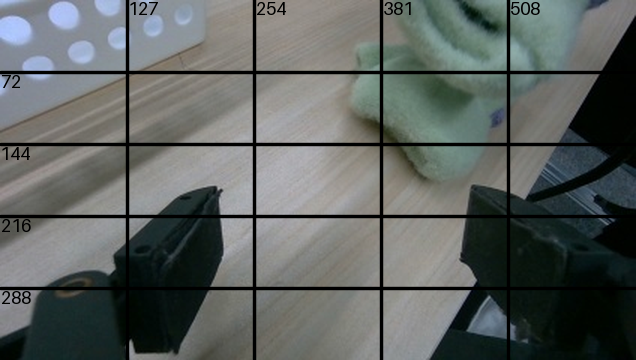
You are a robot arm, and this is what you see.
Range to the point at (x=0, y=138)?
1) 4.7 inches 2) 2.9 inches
1)
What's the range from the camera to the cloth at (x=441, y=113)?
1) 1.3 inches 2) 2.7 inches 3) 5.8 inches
3)
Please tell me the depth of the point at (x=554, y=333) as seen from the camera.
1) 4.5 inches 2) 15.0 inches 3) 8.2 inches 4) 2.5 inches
4)
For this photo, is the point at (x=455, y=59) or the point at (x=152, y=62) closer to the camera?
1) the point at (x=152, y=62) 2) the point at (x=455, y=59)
2)
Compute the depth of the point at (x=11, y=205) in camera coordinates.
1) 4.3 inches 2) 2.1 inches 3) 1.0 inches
1)
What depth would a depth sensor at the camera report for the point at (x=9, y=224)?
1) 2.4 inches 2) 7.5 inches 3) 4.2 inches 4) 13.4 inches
3)
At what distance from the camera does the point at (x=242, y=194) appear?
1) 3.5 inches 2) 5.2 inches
2)
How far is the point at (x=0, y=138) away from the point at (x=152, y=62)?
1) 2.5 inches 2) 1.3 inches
1)
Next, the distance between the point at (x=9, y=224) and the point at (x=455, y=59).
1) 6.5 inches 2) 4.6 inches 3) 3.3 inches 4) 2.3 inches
1)
